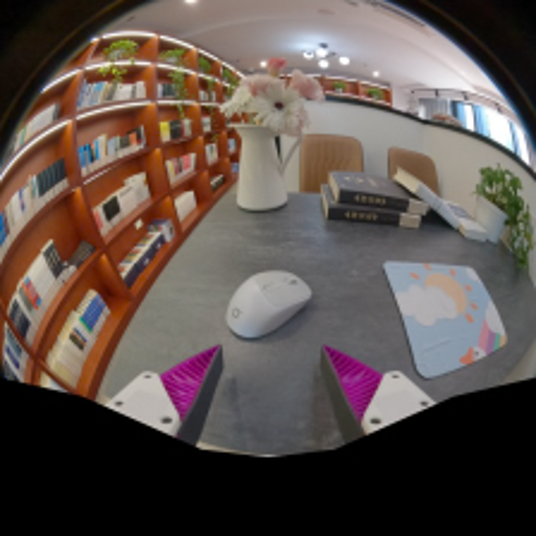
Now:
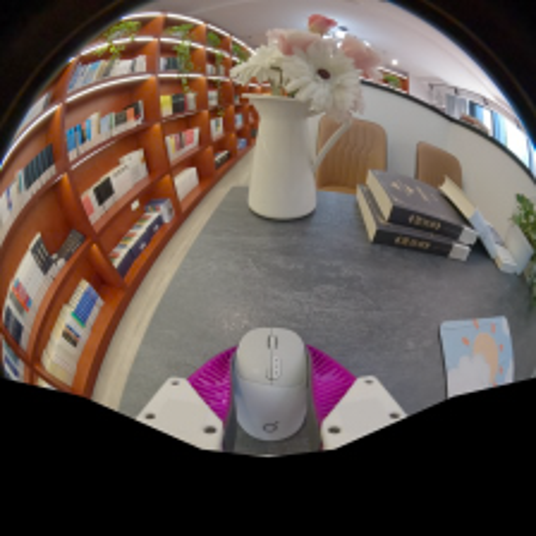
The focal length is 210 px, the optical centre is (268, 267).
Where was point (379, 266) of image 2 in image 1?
[331, 231]
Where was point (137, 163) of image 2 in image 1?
[140, 185]
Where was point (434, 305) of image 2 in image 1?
[379, 252]
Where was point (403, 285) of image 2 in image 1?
[350, 241]
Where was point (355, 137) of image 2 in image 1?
[333, 152]
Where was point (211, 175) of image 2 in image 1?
[208, 199]
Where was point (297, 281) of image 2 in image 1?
[269, 241]
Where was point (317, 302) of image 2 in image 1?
[281, 251]
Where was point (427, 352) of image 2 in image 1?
[371, 279]
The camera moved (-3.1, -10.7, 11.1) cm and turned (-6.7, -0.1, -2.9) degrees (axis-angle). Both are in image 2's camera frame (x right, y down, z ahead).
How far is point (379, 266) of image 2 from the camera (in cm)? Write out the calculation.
Same point in image 1: (331, 231)
Lens distortion: too large to triangulate
Estimated depth ≈ 26.8 cm
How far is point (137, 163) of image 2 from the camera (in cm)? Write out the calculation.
Same point in image 1: (140, 185)
Lens distortion: too large to triangulate
Estimated depth ≈ 115.4 cm
